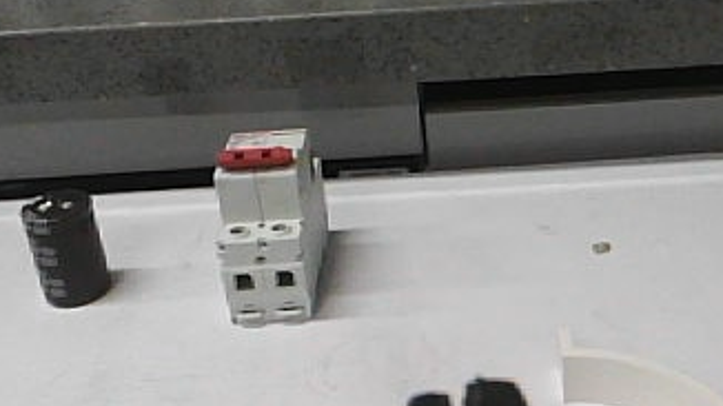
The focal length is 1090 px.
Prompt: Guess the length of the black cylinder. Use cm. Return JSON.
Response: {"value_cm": 5.3}

